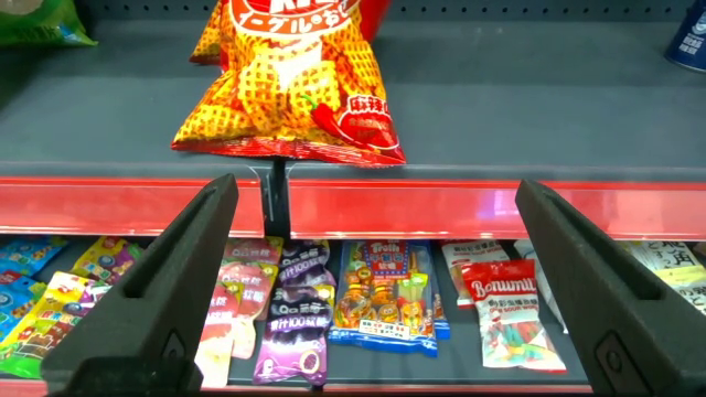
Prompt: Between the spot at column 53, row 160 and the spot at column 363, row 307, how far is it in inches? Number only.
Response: 18.4

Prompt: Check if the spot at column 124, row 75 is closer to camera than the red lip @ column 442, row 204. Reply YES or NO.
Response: NO

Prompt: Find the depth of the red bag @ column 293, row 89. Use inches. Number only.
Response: 7.9

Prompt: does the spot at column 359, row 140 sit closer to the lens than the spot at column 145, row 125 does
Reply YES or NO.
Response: YES

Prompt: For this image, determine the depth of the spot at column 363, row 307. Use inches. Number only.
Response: 23.6

